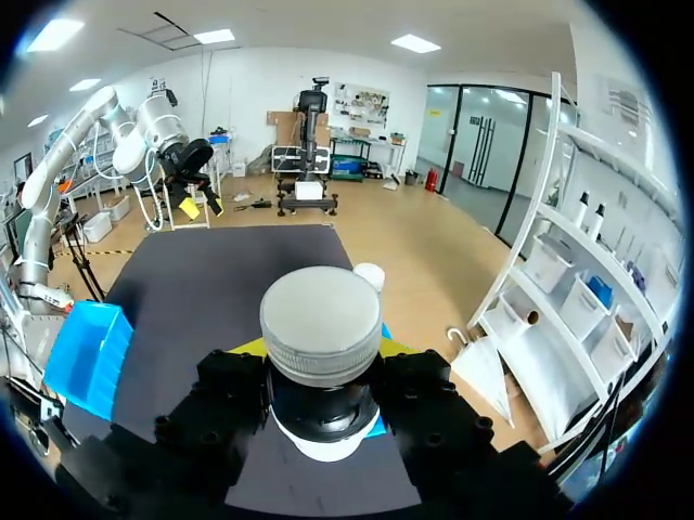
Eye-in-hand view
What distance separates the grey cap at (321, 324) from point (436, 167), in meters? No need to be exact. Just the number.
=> 4.74
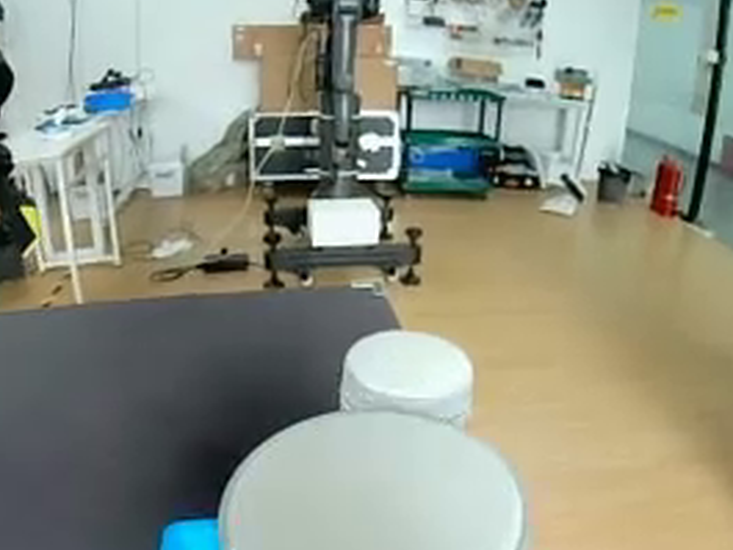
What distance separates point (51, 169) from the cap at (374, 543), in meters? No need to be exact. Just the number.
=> 3.30
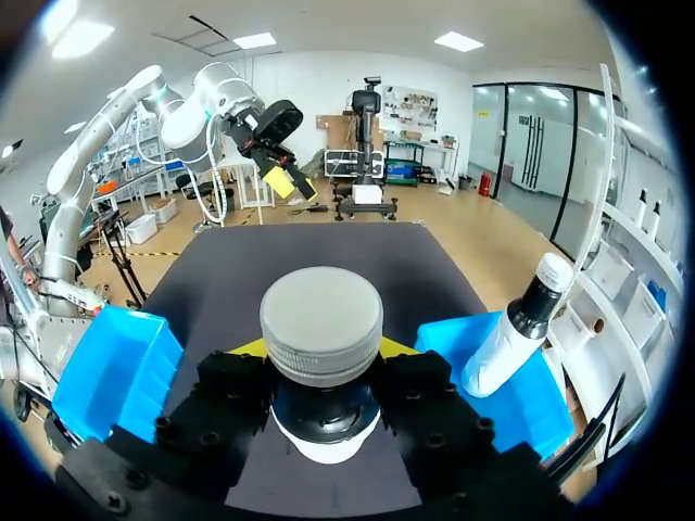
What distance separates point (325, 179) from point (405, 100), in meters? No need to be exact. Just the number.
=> 2.21
